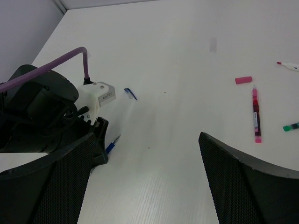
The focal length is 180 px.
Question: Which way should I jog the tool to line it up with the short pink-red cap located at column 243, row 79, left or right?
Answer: right

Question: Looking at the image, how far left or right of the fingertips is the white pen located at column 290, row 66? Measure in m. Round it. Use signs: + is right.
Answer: +0.29

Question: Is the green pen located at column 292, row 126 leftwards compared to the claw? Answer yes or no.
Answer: no

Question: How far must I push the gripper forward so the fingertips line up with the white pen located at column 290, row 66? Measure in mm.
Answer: 230

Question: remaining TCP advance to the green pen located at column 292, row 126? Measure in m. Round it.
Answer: 0.10

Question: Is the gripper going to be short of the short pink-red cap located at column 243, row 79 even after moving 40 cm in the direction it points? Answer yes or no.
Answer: no

